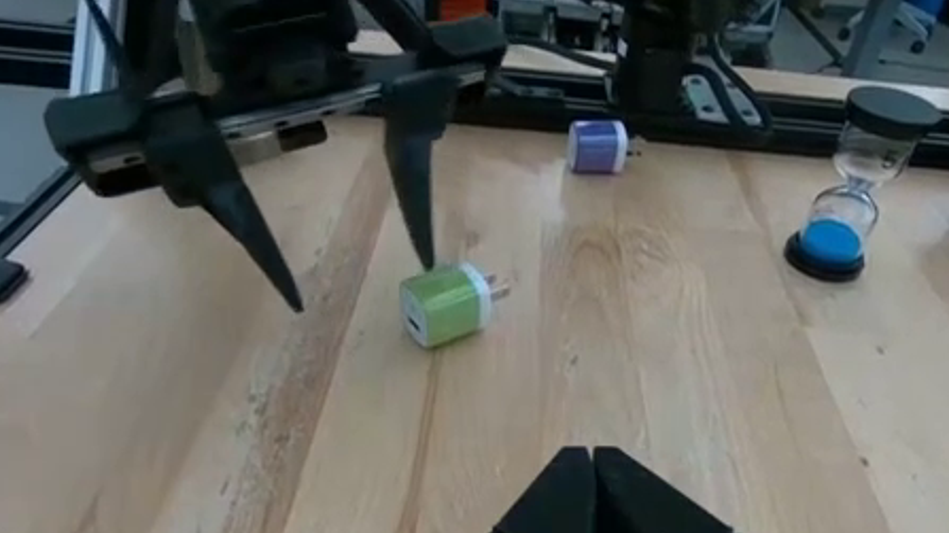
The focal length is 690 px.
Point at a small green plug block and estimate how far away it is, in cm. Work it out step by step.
Location: (444, 304)
Edges: (404, 320), (495, 284)
Apparent span = √((495 - 404)² + (320 - 284)²) = 98 px
Real span ≈ 4.6 cm
Depth = focal length × real span / apparent span = 690 × 4.6 / 98 = 32.4 cm
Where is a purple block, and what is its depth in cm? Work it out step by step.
Location: (597, 145)
Edges: (570, 146), (629, 146)
Apparent span = 629 - 570 = 59 px
Real span ≈ 3.9 cm
Depth = focal length × real span / apparent span = 690 × 3.9 / 59 = 45.6 cm
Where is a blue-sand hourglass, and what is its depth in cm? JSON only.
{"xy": [837, 207], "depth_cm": 39.3}
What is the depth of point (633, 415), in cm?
30.7
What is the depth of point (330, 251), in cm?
38.0
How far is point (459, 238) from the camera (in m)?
0.400
